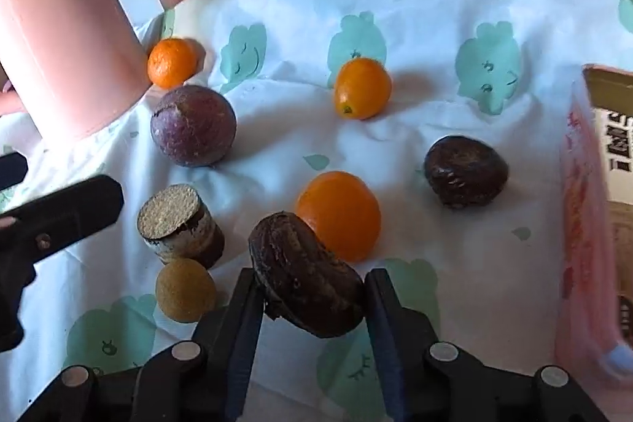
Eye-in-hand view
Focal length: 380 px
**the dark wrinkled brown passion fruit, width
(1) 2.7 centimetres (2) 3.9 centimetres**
1

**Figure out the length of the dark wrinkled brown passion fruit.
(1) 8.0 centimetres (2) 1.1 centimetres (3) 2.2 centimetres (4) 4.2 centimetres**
4

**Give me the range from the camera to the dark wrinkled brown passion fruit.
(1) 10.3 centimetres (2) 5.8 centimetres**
1

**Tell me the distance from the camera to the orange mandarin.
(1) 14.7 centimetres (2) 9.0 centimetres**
1

